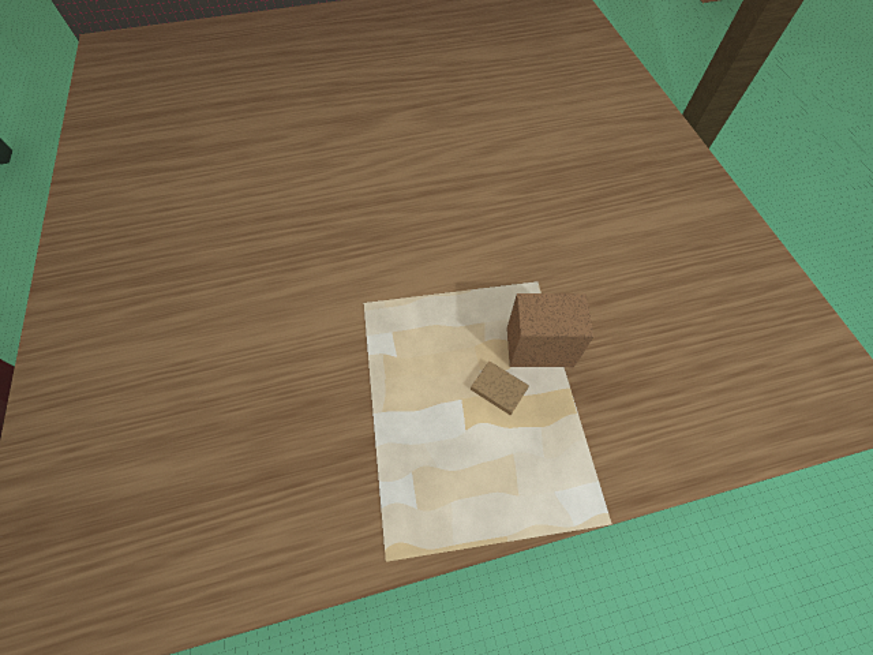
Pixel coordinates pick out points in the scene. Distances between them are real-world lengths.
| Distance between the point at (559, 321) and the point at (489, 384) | 12.2 cm |
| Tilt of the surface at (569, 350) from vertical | 0 degrees |
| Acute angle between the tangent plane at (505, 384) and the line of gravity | 90 degrees |
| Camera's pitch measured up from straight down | 29 degrees |
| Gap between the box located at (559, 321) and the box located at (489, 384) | 1.4 cm |
